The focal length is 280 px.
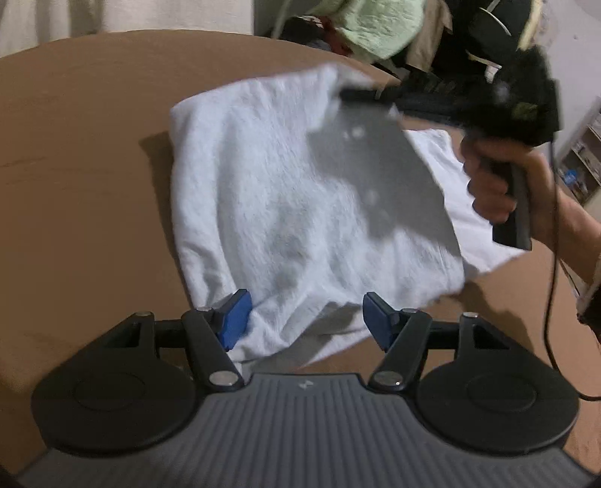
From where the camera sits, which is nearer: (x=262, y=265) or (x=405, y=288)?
(x=262, y=265)

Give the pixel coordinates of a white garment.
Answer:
(285, 210)

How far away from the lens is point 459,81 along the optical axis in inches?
6.07

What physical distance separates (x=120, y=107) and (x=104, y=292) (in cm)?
21.2

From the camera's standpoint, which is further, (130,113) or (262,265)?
(130,113)

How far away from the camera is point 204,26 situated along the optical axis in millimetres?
579

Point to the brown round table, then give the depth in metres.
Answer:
[82,158], 0.172 metres

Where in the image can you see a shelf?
(586, 158)

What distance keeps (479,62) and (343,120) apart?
1557mm

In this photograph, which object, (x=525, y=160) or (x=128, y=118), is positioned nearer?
(x=525, y=160)

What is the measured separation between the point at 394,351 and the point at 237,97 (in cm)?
21.1

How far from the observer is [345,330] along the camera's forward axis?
0.166 metres

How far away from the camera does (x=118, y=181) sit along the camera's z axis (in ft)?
0.571

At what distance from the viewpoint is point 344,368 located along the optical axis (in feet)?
0.502

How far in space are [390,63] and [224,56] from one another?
1.058 meters

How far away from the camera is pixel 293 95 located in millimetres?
218

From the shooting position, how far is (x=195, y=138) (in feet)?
0.594

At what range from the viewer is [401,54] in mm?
1064

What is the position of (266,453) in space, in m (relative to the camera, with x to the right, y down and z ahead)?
(-0.007, 0.039, 0.038)

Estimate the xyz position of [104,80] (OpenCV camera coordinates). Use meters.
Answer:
(-0.257, -0.199, 0.246)
